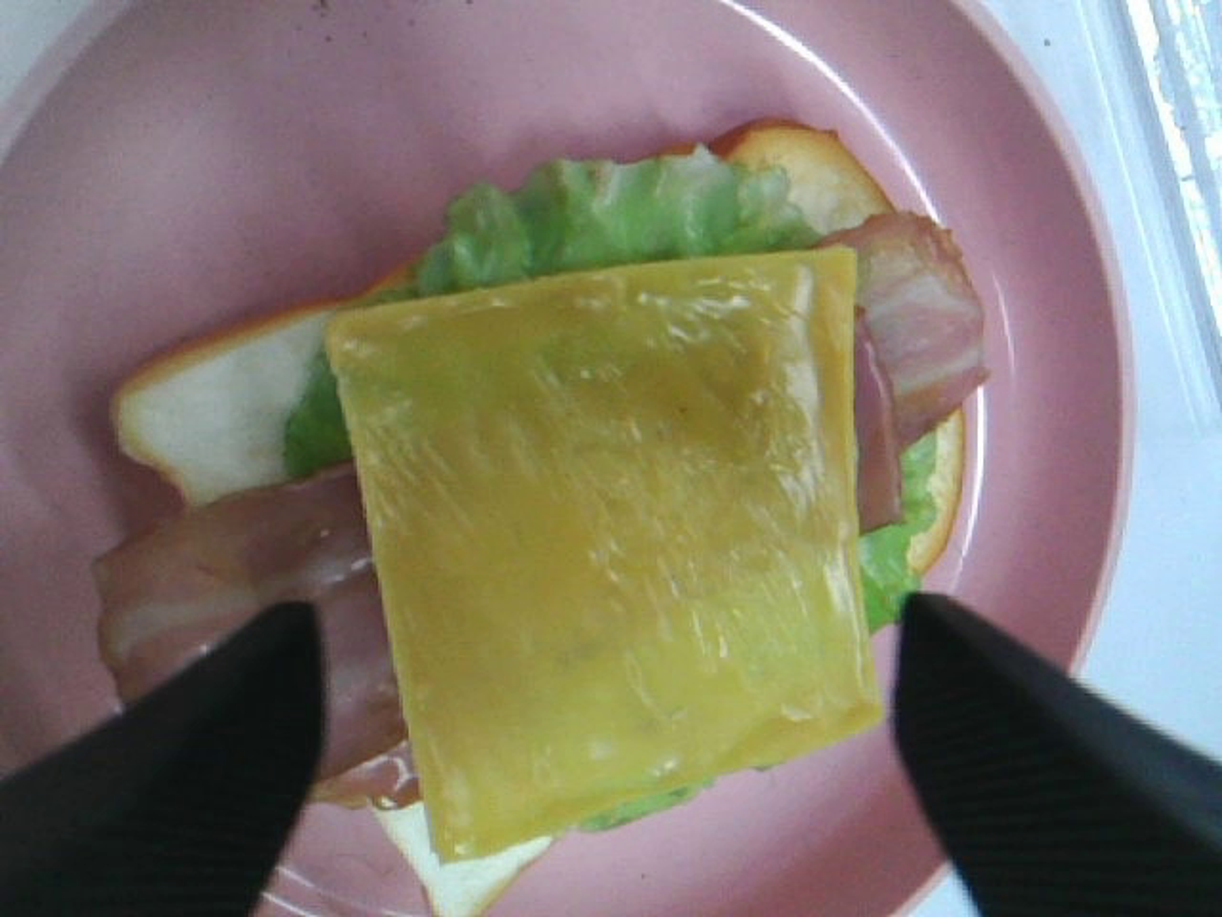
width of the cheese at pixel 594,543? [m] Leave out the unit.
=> 0.071
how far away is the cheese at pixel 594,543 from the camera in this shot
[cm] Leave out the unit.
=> 13.3
